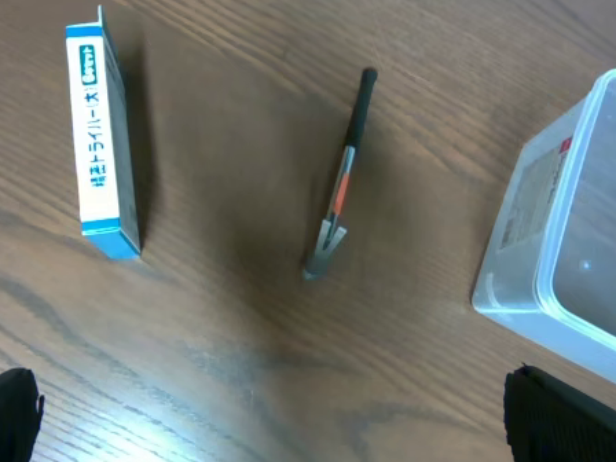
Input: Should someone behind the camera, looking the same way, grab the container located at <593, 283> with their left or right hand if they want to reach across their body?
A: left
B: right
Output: A: left
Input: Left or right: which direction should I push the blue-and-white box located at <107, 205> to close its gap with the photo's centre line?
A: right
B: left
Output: A: right
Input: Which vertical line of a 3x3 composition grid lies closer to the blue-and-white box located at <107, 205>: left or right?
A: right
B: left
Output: B: left
